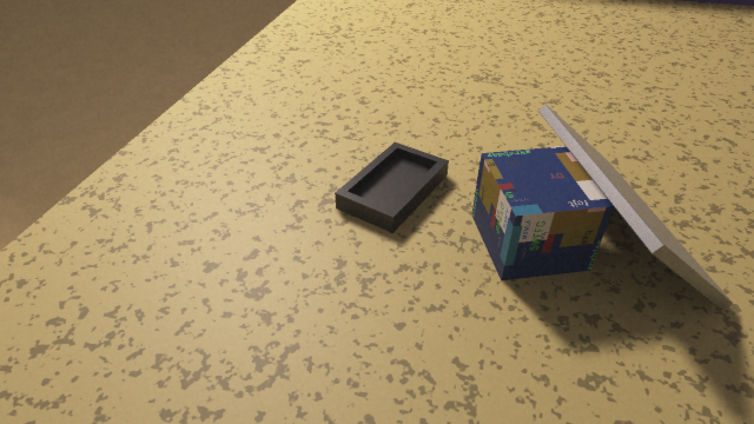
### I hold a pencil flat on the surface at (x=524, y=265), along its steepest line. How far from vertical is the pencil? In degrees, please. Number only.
0

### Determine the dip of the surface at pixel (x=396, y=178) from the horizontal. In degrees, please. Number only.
0

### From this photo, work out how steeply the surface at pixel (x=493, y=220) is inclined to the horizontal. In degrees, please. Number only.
90

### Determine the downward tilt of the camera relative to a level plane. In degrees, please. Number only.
40

